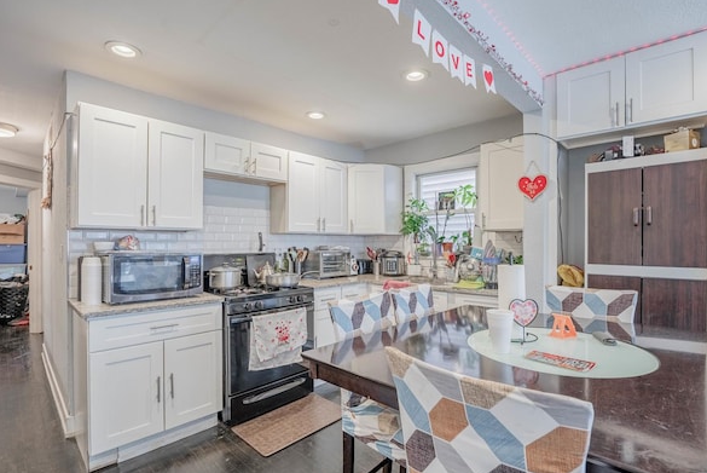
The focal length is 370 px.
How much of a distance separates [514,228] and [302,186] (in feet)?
6.38

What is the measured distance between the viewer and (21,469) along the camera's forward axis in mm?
1979

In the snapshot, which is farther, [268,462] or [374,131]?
[374,131]

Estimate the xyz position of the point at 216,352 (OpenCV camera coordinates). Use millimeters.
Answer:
(-947, 803, 2501)

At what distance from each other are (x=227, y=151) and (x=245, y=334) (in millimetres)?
1464

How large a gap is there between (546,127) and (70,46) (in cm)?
317

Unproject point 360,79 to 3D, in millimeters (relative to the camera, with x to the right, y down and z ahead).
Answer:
(48, -1123, 2659)

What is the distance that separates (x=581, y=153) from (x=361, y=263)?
232 centimetres

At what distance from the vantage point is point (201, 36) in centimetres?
207

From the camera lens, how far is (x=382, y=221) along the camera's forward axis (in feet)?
13.2

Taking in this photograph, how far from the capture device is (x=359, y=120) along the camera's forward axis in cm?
353

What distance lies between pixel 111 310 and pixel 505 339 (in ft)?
6.80

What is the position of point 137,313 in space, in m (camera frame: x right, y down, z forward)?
(-1.29, 0.46, 2.14)

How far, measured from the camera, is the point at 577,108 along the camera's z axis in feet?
8.75

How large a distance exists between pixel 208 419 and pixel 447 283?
2254 mm

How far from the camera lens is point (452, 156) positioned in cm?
384

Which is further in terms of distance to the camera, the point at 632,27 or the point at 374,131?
the point at 374,131

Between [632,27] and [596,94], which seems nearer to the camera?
[632,27]

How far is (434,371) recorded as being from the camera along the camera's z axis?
0.78 meters

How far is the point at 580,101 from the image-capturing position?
2655mm

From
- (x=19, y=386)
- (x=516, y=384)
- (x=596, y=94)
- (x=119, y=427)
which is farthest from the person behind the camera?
(x=19, y=386)

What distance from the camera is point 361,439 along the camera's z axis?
142cm

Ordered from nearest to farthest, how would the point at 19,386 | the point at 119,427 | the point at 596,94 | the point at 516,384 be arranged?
the point at 516,384, the point at 119,427, the point at 596,94, the point at 19,386
